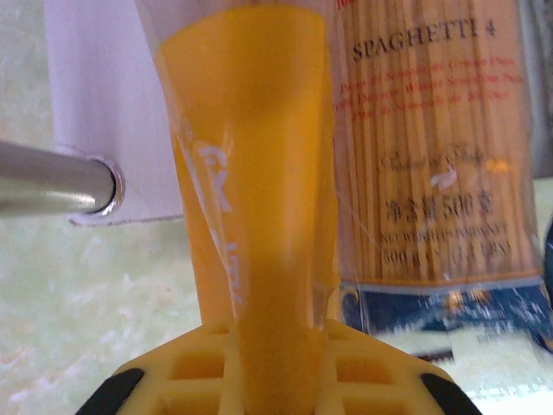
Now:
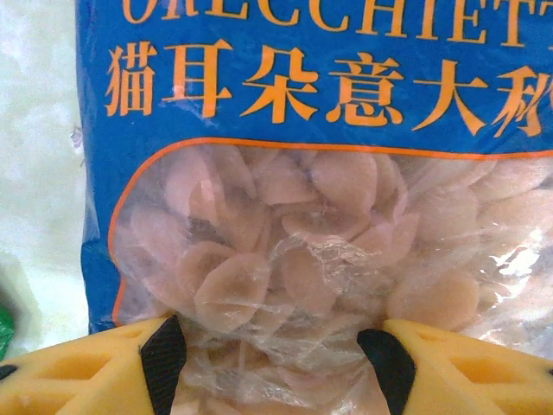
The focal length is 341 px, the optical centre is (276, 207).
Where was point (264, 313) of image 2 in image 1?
out of view
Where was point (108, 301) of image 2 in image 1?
out of view
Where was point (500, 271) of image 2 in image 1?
out of view
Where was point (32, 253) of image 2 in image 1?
out of view
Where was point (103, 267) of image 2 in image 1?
out of view
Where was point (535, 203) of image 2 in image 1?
out of view
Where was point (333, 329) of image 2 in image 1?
out of view
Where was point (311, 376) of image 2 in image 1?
out of view
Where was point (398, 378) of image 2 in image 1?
on the gripper
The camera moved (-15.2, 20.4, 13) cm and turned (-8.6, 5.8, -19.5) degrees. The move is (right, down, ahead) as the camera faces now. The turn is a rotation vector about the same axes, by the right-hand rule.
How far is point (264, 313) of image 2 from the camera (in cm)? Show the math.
Same point in image 1: out of view, so can't triangulate
Depth by eye ≈ 8.9 cm
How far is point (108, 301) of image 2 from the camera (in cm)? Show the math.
Same point in image 1: out of view, so can't triangulate
Depth by eye ≈ 9.3 cm
